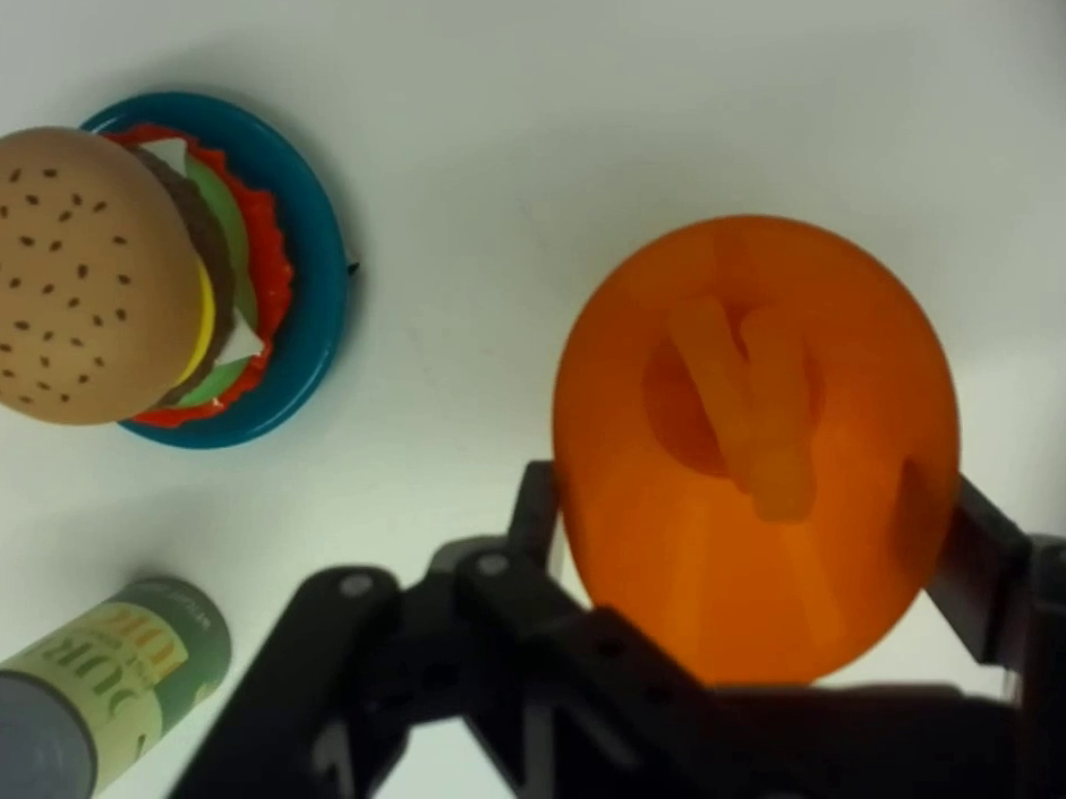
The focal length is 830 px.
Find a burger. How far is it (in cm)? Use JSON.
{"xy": [102, 271], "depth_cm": 17.8}
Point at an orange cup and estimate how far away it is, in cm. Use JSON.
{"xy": [757, 398], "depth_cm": 14.2}
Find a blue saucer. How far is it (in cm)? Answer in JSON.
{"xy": [264, 161], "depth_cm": 22.2}
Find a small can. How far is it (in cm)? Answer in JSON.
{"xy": [62, 715], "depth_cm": 20.3}
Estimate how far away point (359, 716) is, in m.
0.097
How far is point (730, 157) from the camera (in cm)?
21.4
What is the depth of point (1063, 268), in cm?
20.7
